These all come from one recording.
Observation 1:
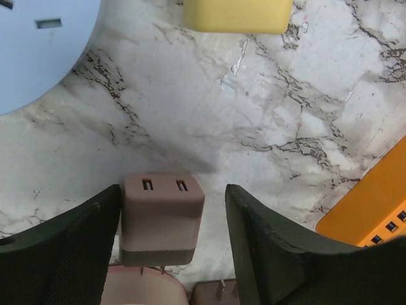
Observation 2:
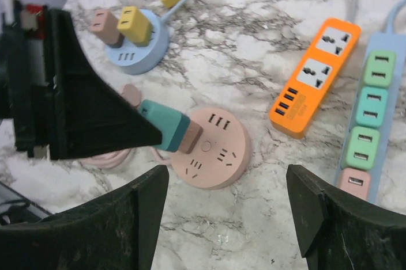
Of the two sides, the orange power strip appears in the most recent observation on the right.
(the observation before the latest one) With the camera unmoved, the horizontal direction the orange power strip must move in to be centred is left.
